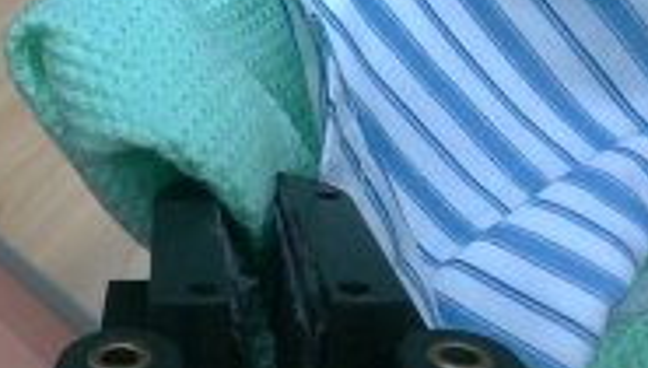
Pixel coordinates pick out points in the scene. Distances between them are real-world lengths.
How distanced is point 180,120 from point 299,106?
0.034m

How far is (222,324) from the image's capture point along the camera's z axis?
79 millimetres

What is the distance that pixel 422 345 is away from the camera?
0.077m

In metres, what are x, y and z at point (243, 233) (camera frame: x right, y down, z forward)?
(-0.011, 0.007, 0.105)

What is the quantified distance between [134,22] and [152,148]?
0.018m

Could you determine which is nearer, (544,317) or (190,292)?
(190,292)

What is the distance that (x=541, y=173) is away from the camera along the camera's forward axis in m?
0.128

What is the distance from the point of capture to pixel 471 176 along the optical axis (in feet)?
0.416

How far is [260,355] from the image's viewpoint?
0.333ft

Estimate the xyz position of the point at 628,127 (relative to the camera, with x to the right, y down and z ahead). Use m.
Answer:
(0.049, -0.009, 0.135)

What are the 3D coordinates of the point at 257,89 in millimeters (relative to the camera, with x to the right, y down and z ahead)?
(-10, -14, 115)

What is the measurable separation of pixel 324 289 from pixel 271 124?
0.129 ft

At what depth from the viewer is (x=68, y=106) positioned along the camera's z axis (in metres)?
0.097

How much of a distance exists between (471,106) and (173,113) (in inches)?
2.16

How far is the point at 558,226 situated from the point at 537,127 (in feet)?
0.071

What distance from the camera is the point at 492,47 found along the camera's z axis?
0.137 metres

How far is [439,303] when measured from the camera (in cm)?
11.4

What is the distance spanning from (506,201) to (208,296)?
0.061 m

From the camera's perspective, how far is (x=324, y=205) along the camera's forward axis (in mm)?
102
